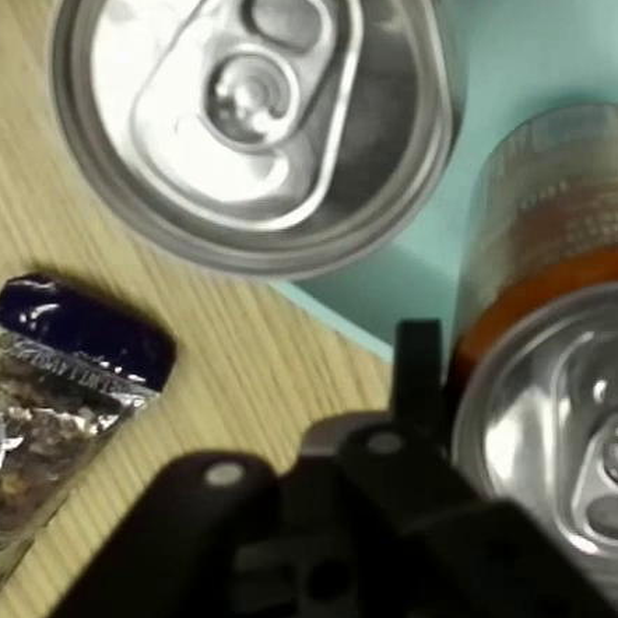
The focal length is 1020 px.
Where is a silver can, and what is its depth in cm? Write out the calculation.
Location: (253, 32)
Edge pixels: (52, 50), (459, 64)
Span in pixels = √((459 - 52)² + (64 - 50)²) = 407 px
True span ≈ 5.4 cm
Depth = focal length × true span / span in pixels = 1020 × 5.4 / 407 = 13.5 cm
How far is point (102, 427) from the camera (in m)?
0.264
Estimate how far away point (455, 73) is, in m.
0.138
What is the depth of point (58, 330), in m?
0.256
